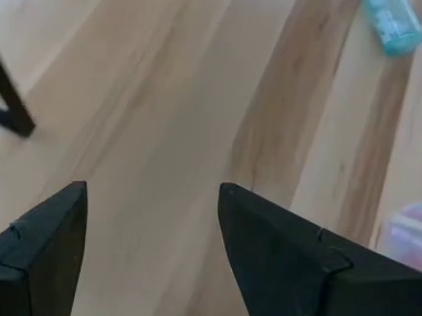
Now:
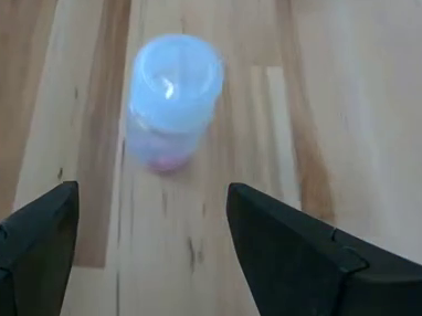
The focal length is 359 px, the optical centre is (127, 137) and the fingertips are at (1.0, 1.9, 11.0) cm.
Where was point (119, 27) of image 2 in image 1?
[389, 119]
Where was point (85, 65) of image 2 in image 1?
[353, 145]
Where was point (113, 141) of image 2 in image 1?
[370, 224]
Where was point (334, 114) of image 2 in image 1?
out of view
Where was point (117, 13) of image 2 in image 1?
[389, 106]
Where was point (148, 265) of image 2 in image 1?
out of view
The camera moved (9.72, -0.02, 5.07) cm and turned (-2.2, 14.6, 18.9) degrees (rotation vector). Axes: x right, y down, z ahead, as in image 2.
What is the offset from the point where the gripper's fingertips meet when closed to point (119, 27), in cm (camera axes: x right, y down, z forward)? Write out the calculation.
In image 1: (389, 119)
Lens distortion: small
With the camera's turn undone = (389, 119) rotated by (2.2, -14.6, -18.9) degrees = (252, 49)
Parallax in x = 252 - 119 = 133 px
Pixels from centre = 252 - 127 = 125 px
Depth = (focal length · move right - pixels from centre · move ahead) / parallax = (359 · 9.72 - 125 · 5.07) / 133 = (3489.48 - 633.75) / 133 = 2855.73 / 133 = 21.5 cm
Right of the camera = (x - centre x) · depth / focal length = (119 - 127) · 21.5 / 359 = -0.5 cm
Down from the camera = (y - centre y) · depth / focal length = (27 - 137) · 21.5 / 359 = -6.6 cm
Offset = (right, down, depth) - fingertips = (-0.5, -6.6, 21.5) - (1.0, 1.9, 11.0) = (-1.5, -8.5, 10.5) cm
Is that point where the fingertips would close? no
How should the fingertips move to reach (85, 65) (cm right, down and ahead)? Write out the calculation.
In image 1: (353, 145)
Lens distortion: small
With the camera's turn undone = (353, 145) rotated by (2.2, -14.6, -18.9) degrees = (232, 80)
Parallax in x = 232 - 85 = 147 px
Pixels from centre = 232 - 127 = 105 px
Depth = (focal length · move right - pixels from centre · move ahead) / parallax = (359 · 9.72 - 105 · 5.07) / 147 = (3489.48 - 532.35) / 147 = 2957.13 / 147 = 20.1 cm
Right of the camera = (x - centre x) · depth / focal length = (85 - 127) · 20.1 / 359 = -2.4 cm
Down from the camera = (y - centre y) · depth / focal length = (65 - 137) · 20.1 / 359 = -4.0 cm
Offset = (right, down, depth) - fingertips = (-2.4, -4.0, 20.1) - (1.0, 1.9, 11.0) = (-3.4, -5.9, 9.1) cm
Is that point where the fingertips would close? no
